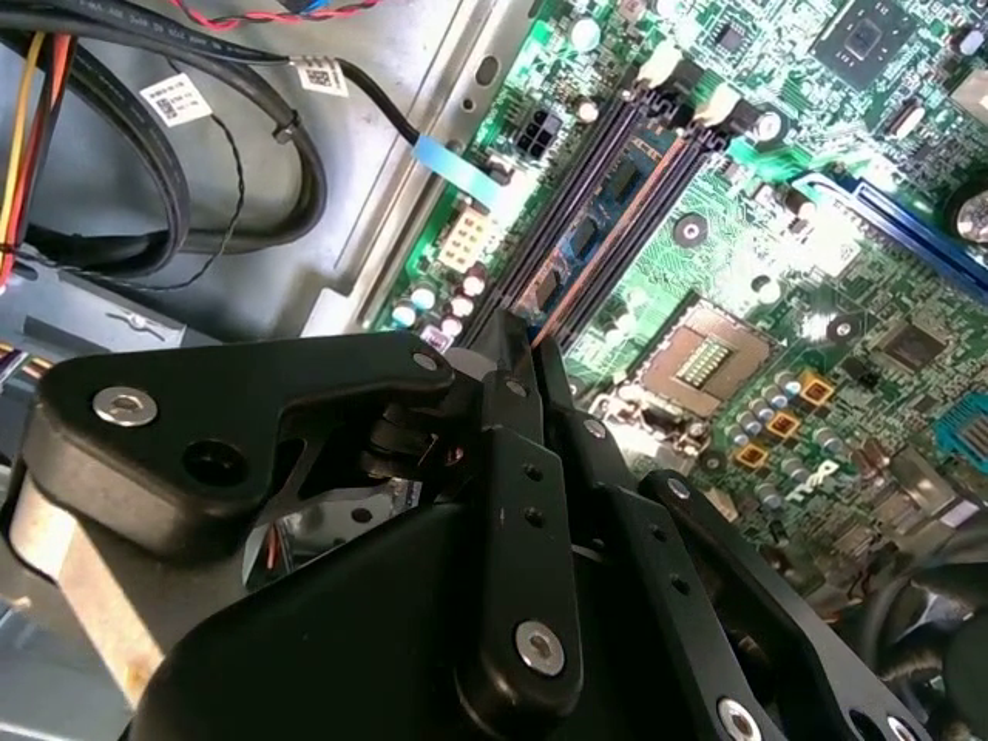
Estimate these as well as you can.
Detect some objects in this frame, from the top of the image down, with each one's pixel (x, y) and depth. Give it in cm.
- black cable: [360, 79], 18.3 cm
- black RAM slot: [612, 135], 18.9 cm
- black RAM slot: [689, 162], 19.3 cm
- black cable: [309, 207], 21.4 cm
- green motherboard: [772, 343], 23.0 cm
- silver capacitor: [788, 382], 23.6 cm
- silver capacitor: [774, 395], 23.9 cm
- silver capacitor: [758, 408], 24.4 cm
- silver capacitor: [747, 422], 24.6 cm
- blue heatsink: [964, 429], 24.3 cm
- silver capacitor: [735, 434], 24.9 cm
- silver capacitor: [826, 439], 25.3 cm
- silver capacitor: [794, 468], 26.4 cm
- silver capacitor: [766, 494], 26.5 cm

